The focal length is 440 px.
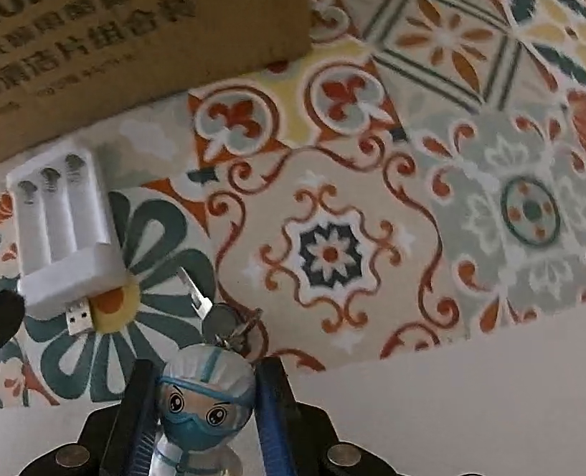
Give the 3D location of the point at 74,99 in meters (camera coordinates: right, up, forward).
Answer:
(-0.097, 0.065, 0.178)

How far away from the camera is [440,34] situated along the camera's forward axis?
0.677 ft

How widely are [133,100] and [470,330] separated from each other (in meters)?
0.178

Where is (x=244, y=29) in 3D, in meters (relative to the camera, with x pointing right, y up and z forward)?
(-0.017, 0.089, 0.173)

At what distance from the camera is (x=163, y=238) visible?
17.7cm

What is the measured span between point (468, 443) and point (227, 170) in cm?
14.6

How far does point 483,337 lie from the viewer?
155 millimetres

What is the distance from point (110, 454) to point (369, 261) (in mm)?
120

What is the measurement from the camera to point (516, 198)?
0.172 meters

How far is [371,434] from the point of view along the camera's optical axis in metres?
0.146

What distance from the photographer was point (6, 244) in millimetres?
183

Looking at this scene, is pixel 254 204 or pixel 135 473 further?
pixel 254 204

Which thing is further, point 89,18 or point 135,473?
point 89,18

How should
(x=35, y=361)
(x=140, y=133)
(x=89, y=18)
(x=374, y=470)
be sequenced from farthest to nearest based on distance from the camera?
(x=140, y=133), (x=35, y=361), (x=89, y=18), (x=374, y=470)

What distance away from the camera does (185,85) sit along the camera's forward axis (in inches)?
7.73

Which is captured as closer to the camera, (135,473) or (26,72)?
(135,473)

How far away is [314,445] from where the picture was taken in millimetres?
79

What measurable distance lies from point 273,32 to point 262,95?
31 mm

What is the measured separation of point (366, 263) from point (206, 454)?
9.6cm

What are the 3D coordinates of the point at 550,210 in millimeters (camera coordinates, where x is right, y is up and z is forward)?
(113, 13, 169)

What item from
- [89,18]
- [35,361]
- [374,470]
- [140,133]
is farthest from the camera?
[140,133]

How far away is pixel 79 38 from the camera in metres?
0.147

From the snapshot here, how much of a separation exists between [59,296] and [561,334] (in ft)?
0.664
